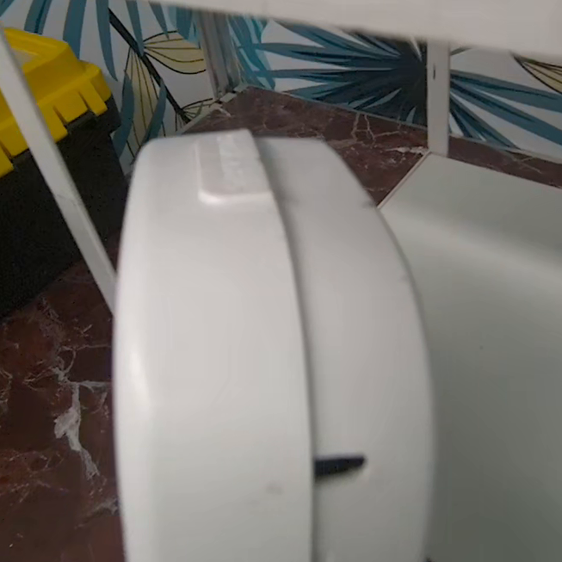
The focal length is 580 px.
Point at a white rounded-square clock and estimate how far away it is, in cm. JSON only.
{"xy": [263, 391], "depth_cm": 6.8}
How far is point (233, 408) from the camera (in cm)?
6.7
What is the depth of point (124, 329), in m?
0.07
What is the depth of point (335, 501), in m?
0.07
